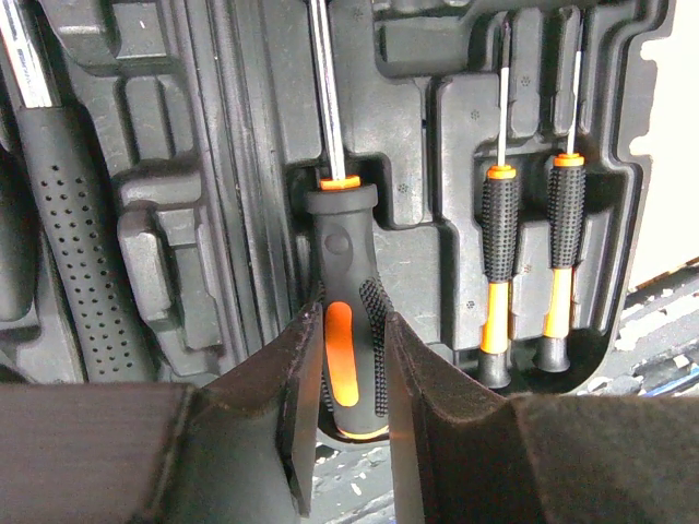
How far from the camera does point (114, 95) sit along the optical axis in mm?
136

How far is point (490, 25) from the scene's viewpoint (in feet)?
0.475

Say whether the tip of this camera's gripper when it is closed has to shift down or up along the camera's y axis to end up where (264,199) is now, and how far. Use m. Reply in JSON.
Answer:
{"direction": "up", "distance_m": 0.040}

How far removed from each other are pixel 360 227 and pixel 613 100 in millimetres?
105

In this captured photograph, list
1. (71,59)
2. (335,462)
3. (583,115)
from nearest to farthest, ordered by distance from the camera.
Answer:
(71,59), (583,115), (335,462)

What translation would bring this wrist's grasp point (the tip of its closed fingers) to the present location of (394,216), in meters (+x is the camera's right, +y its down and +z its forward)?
(0.015, -0.036, 0.004)

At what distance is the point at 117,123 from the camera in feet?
0.457

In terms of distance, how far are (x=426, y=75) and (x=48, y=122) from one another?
11.9 centimetres

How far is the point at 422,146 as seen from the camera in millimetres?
148

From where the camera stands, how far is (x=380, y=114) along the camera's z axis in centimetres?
14.1

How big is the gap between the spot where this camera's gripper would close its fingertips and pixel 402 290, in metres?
0.028

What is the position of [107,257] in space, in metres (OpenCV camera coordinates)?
(-0.081, -0.003, 0.138)

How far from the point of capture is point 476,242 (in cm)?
16.3

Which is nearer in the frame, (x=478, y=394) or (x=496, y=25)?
(x=478, y=394)

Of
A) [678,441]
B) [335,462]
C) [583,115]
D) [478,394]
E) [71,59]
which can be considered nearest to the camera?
[678,441]

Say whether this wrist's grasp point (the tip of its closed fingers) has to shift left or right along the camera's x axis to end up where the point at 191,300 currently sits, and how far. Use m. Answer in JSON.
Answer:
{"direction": "left", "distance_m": 0.057}

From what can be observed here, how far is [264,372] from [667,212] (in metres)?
0.220

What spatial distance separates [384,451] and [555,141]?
0.531ft

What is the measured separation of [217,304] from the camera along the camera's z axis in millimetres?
149

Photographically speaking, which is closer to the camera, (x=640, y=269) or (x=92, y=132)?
(x=92, y=132)

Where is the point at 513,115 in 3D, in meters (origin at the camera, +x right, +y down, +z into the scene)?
(0.056, -0.054, 0.152)

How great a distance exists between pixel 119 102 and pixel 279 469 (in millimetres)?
131

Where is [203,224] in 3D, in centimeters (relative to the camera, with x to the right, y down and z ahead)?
(-5.0, -1.4, 14.0)

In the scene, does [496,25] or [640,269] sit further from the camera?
[640,269]

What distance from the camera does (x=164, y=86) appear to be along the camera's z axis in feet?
0.467

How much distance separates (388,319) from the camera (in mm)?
133

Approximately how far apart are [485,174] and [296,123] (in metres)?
0.074
